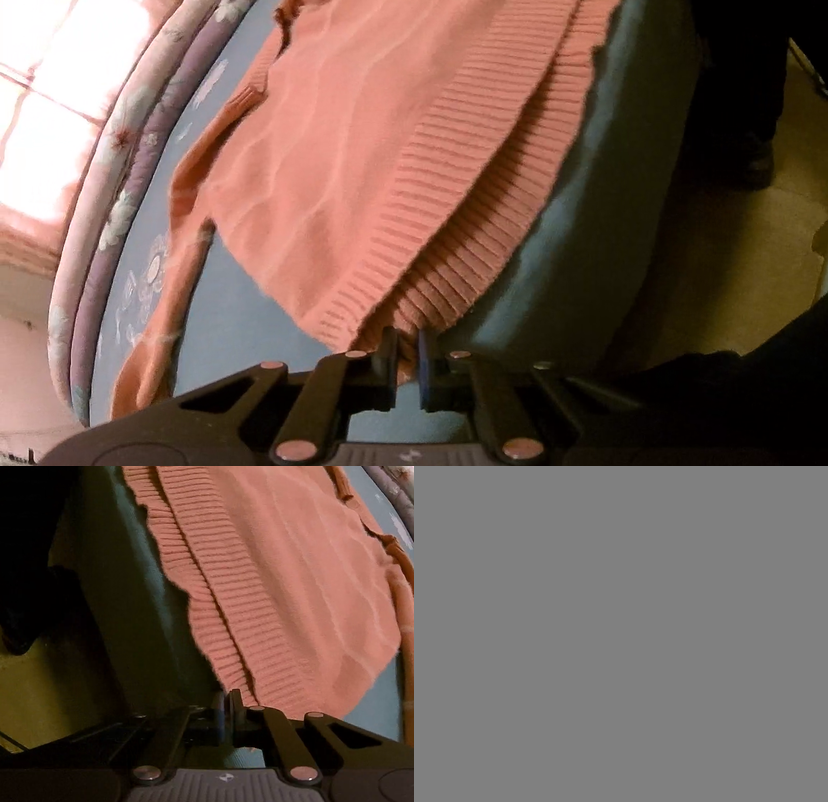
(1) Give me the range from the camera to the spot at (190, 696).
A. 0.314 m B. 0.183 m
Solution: B. 0.183 m
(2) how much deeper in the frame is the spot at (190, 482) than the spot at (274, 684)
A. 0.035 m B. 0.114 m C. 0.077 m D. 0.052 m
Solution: A. 0.035 m
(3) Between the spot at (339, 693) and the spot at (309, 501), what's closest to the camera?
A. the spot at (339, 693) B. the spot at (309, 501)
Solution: A. the spot at (339, 693)
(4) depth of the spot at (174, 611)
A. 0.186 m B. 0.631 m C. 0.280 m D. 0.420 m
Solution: A. 0.186 m
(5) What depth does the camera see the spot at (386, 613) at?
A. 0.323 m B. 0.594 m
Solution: A. 0.323 m
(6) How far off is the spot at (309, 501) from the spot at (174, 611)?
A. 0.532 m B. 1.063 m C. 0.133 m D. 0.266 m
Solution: D. 0.266 m
